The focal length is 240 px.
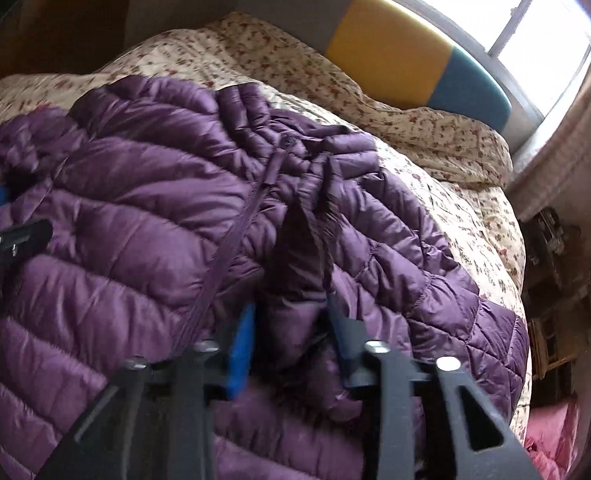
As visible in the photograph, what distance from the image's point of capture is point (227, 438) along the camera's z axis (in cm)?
8.6

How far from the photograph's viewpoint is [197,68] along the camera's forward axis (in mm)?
414

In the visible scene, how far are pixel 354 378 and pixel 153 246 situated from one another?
12.8 centimetres

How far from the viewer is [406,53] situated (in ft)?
1.803

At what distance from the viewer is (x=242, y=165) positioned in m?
0.187

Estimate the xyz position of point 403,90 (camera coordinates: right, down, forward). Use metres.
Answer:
(0.365, -0.498, 0.631)

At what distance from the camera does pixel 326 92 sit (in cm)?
64.4

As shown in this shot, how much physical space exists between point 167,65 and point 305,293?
0.553 meters

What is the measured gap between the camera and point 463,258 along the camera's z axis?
269mm

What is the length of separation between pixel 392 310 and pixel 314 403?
7.8cm

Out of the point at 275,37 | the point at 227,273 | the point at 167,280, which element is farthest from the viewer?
the point at 275,37

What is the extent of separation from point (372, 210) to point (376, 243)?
0.032 meters

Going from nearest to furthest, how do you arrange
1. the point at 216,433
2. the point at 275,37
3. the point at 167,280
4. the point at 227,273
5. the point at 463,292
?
1. the point at 216,433
2. the point at 167,280
3. the point at 227,273
4. the point at 463,292
5. the point at 275,37

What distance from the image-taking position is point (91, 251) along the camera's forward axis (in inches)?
4.17

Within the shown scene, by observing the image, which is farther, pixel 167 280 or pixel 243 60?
pixel 243 60

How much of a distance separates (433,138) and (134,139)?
867 millimetres

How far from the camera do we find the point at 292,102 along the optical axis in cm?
42.6

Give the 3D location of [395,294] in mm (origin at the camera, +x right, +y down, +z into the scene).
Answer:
(67, 36, 148)

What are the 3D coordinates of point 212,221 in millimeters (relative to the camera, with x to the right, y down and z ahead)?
(-56, -13, 155)

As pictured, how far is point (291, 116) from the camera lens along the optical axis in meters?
0.257

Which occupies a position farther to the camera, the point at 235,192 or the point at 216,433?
the point at 235,192

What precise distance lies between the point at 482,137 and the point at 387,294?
0.910 metres

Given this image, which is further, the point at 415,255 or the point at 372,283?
the point at 415,255
